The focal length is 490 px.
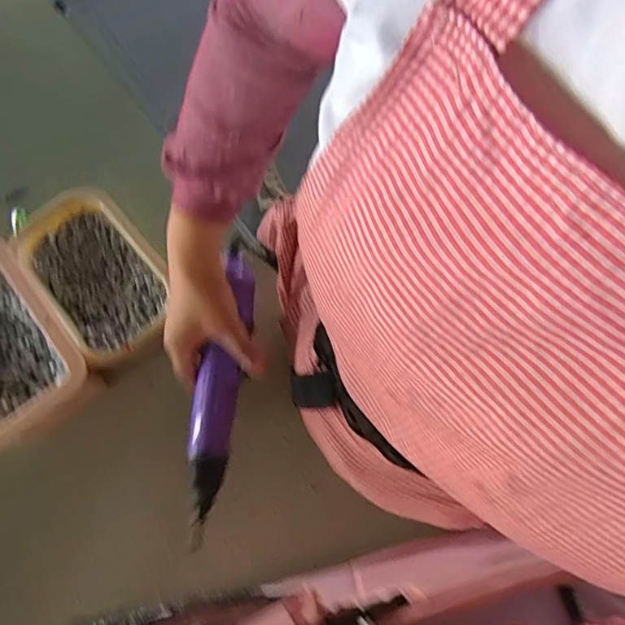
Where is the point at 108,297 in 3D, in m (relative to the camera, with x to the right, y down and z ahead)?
(-0.236, -0.017, 0.569)

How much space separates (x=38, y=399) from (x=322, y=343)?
0.981 ft

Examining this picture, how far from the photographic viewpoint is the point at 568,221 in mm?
157

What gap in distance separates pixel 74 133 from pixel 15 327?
1.010m

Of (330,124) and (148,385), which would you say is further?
(148,385)

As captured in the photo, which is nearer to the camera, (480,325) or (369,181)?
(480,325)

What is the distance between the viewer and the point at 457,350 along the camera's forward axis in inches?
7.85

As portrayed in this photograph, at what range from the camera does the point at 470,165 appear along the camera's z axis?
17.5cm

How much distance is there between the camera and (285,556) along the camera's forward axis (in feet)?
1.701

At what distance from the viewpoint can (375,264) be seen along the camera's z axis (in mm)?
211

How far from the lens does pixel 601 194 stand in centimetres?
14.9

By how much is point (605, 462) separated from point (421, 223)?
4.32 inches

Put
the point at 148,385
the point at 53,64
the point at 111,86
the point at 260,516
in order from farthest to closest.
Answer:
1. the point at 111,86
2. the point at 53,64
3. the point at 148,385
4. the point at 260,516

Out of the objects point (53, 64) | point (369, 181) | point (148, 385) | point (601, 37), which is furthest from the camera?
point (53, 64)

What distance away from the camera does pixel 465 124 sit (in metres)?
0.172

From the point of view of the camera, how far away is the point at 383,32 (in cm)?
19.0

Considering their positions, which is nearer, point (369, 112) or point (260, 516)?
point (369, 112)

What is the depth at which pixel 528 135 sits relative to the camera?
0.158 metres

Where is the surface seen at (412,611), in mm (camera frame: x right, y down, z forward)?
(60, 181, 297)

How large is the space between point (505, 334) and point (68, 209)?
0.545m

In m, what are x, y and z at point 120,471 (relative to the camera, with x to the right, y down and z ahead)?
(-0.226, 0.187, 0.578)

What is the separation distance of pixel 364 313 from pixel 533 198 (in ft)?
0.293

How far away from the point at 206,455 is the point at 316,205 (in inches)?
11.44
